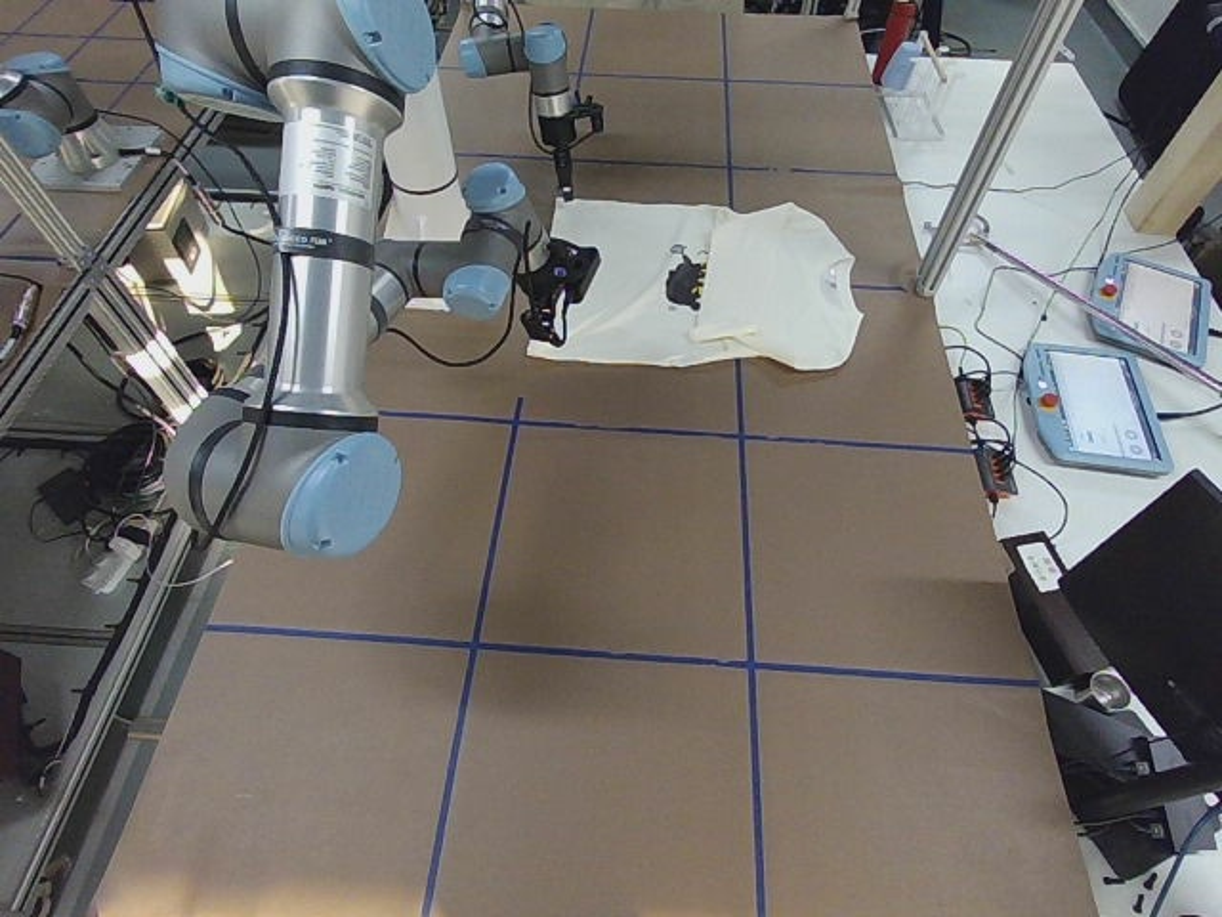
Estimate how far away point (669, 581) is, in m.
1.075
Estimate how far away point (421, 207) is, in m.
1.301
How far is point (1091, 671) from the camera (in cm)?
104.4
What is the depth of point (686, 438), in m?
1.232
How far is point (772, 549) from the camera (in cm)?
110.7
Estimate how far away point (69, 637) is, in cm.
177.4
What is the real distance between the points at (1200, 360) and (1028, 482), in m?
0.513
